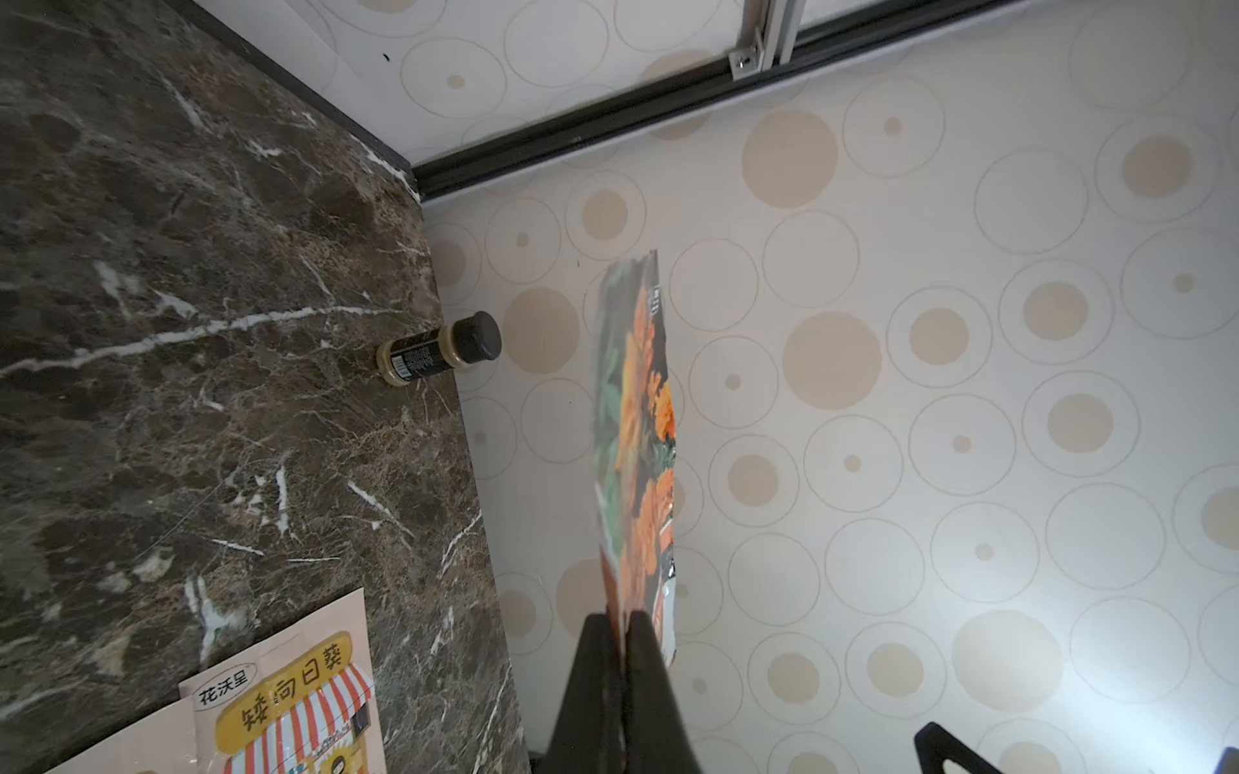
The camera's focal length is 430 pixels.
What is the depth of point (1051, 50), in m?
0.456
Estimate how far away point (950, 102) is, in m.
0.474
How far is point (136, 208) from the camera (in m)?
0.233
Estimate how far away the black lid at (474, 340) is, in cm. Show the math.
Physical span ≈ 4.0 cm
Edges: (456, 348), (499, 330)
Span in the image = √((499 − 456)² + (348 − 330)²) = 47 px
Distance = focal length × physical span / span in the image = 430 × 4.0 / 47 = 36.6 cm
